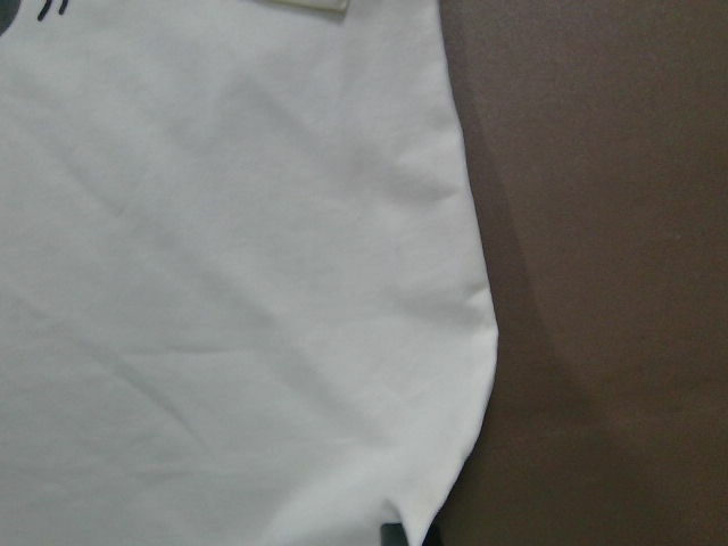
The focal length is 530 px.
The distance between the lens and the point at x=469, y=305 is 0.192 m.
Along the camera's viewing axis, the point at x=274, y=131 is 0.205 m out.
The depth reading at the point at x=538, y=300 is 0.191 m.
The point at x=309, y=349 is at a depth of 0.204 m.
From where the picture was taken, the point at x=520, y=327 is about 0.192 m away.
